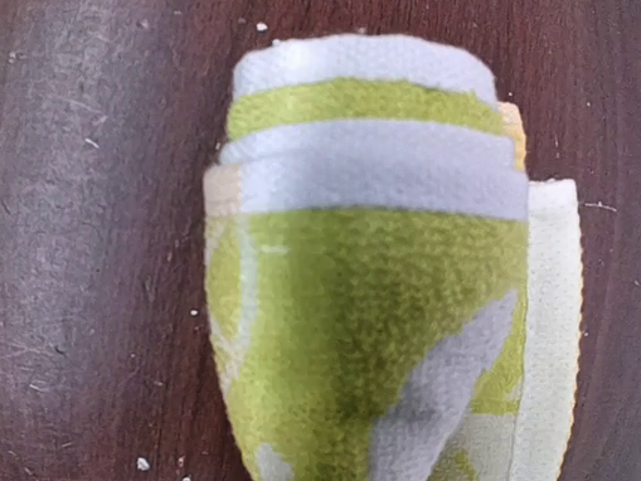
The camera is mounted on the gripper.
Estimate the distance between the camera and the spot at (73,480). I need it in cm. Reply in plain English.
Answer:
Around 9.3 centimetres.
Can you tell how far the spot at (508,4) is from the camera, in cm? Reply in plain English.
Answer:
I'd say 11.2 centimetres.
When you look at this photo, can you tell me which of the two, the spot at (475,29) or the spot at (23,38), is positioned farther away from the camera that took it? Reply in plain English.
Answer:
It would be the spot at (475,29).
